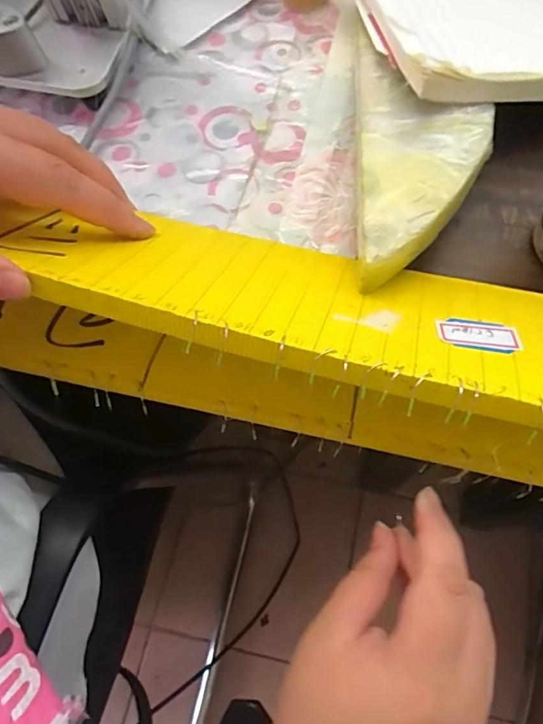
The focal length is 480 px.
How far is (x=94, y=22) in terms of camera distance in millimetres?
312

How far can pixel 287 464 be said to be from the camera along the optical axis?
2.823ft

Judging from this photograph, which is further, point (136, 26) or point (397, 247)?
point (136, 26)

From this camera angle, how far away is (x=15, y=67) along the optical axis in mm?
302

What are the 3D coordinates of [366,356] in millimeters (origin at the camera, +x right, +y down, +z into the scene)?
(37, -2, 179)

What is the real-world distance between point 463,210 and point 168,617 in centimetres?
79.3

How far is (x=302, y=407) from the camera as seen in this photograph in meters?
0.214

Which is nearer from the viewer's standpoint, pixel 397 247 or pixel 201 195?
pixel 397 247

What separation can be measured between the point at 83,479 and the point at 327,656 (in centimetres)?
21.9

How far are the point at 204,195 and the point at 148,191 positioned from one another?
32mm

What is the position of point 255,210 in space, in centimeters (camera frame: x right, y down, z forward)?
(-0.8, -8.7, 27.9)

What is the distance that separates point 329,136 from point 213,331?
17.2 cm

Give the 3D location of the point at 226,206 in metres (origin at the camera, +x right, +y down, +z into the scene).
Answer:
(-0.025, -0.089, 0.281)

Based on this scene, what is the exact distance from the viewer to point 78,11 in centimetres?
31.0

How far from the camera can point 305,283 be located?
0.217m

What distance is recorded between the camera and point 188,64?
0.325 metres

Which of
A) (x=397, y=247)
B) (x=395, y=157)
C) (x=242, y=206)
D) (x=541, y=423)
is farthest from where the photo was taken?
(x=242, y=206)

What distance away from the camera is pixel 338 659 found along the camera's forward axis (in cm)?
17.4

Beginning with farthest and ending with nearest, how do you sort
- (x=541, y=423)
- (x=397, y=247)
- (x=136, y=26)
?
1. (x=136, y=26)
2. (x=397, y=247)
3. (x=541, y=423)

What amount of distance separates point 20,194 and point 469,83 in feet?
0.707

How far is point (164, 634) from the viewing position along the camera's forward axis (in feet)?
2.590

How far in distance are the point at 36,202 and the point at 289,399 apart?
0.135 metres

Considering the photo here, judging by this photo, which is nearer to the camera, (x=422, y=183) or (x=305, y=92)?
(x=422, y=183)
